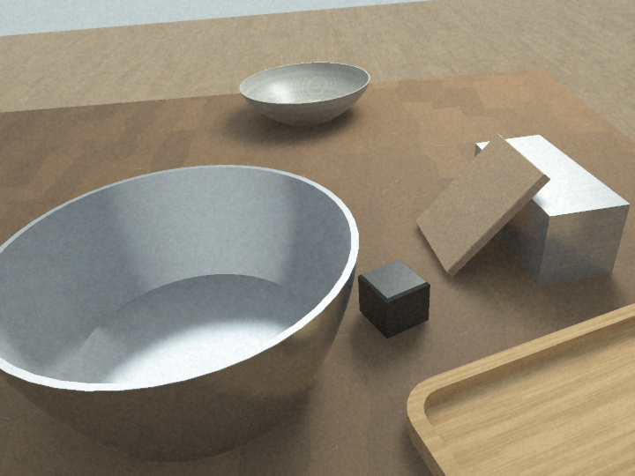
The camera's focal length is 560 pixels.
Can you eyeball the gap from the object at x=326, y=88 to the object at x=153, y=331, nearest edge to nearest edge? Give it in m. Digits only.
0.190
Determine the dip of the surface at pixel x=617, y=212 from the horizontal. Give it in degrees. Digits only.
90
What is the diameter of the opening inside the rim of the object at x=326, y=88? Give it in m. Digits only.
0.120
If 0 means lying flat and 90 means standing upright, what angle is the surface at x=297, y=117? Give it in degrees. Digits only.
44
